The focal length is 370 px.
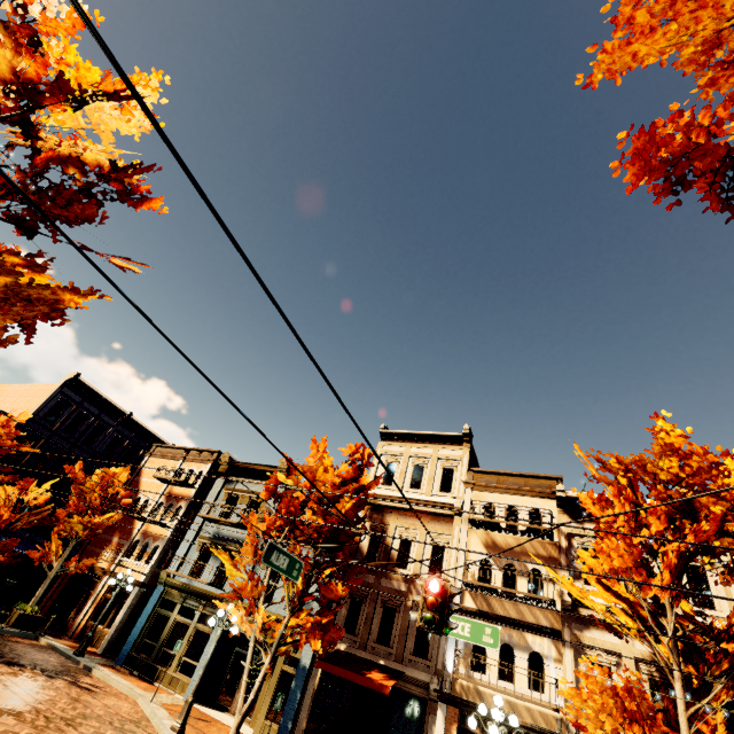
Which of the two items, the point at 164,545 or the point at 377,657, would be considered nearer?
the point at 377,657

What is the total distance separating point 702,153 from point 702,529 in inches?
362

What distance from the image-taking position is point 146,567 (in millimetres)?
21438

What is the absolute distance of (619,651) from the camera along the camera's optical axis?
486 inches

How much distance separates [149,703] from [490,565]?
47.0ft

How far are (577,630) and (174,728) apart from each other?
14.0 meters

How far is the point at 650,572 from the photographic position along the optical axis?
9.85m

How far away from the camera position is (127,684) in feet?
50.6

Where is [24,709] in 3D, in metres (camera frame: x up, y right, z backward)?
(-9.43, -9.43, -10.11)

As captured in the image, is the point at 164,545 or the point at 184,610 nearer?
the point at 184,610

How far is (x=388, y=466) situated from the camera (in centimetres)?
2073

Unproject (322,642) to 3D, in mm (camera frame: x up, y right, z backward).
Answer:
(-10181, -1630, -13547)

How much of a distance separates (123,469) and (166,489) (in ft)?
16.7

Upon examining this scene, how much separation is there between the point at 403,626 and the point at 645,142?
17390 millimetres

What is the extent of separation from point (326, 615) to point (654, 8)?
18.1m

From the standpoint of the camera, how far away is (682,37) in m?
4.05

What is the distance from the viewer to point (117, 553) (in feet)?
77.0

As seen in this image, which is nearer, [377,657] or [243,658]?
[377,657]

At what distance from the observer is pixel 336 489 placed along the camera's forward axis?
16.8 metres

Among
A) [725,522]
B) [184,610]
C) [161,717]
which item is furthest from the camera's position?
[184,610]

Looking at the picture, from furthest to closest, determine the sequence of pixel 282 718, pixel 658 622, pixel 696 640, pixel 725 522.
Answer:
pixel 282 718, pixel 658 622, pixel 696 640, pixel 725 522

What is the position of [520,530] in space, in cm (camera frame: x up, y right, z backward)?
(-695, 651, -1561)

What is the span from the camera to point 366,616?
52.1ft
